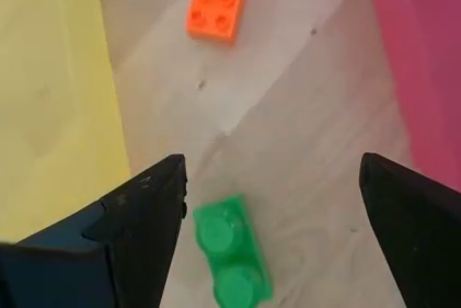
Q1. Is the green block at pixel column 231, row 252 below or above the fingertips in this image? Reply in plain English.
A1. The green block at pixel column 231, row 252 appears below the fingertips in the image.

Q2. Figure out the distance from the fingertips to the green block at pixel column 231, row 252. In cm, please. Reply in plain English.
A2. Distance from the fingertips to the green block at pixel column 231, row 252: 10.7 cm.

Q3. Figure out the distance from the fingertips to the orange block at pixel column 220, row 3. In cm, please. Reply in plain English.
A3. Distance from the fingertips to the orange block at pixel column 220, row 3: 15.1 cm.

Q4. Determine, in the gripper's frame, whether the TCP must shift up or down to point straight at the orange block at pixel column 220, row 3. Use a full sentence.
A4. Move up.

